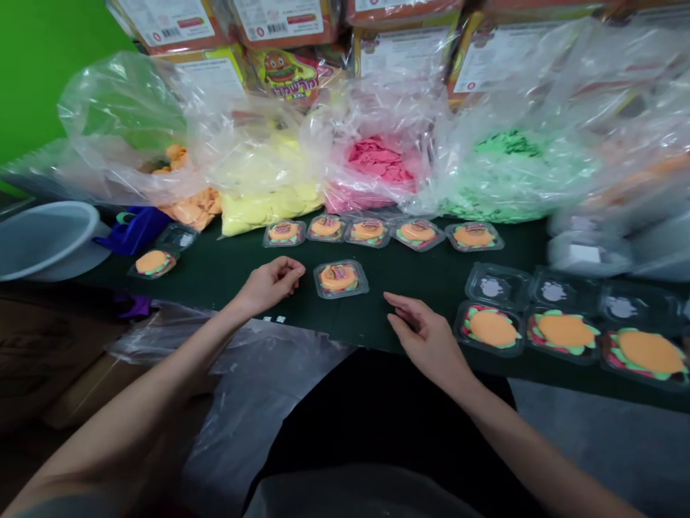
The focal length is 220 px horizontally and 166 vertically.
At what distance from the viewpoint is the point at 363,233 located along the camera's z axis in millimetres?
432

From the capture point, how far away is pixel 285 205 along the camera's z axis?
492mm

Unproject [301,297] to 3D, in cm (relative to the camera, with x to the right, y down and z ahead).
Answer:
(-8.1, 9.3, 40.6)

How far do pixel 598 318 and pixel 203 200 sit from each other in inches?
31.22

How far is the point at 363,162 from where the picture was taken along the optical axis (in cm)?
52.9

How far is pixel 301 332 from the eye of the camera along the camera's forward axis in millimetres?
769

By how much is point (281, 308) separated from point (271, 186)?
0.350 metres

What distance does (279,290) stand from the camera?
0.320 meters

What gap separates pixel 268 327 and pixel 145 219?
1.873 feet

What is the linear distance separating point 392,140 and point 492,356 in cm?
55.6

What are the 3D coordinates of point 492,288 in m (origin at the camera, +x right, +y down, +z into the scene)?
(0.247, 0.066, 0.394)

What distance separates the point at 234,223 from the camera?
0.477 m

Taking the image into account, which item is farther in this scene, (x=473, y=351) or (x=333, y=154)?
(x=333, y=154)

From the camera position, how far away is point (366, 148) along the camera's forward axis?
0.549 metres

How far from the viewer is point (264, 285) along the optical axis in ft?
1.032

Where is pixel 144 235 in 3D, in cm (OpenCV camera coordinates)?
(-46.7, -7.4, 49.2)

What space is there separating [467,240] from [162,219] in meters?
0.675

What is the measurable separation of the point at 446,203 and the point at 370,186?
177mm

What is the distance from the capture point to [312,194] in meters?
0.507
